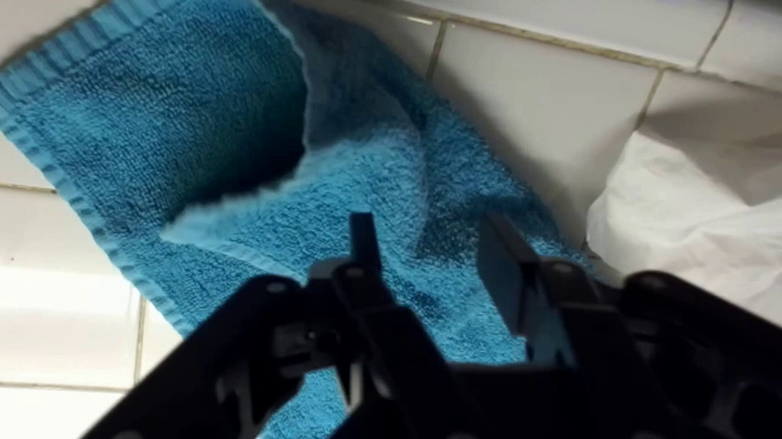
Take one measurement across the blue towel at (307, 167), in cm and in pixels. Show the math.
Real span ≈ 15.8 cm
Edge pixels: (160, 310), (410, 69)
Apparent span = √((410 − 160)² + (310 − 69)²) = 347 px
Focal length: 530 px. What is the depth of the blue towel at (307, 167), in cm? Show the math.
Depth = focal length × real span ÷ apparent span = 530 × 15.8 ÷ 347 = 24.1 cm
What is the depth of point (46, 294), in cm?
25.1
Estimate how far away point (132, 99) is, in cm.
21.4
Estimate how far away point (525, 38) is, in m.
0.23
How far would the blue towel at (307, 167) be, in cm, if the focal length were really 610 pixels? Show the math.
Depth = focal length × real span ÷ apparent span = 610 × 15.8 ÷ 347 = 27.8 cm
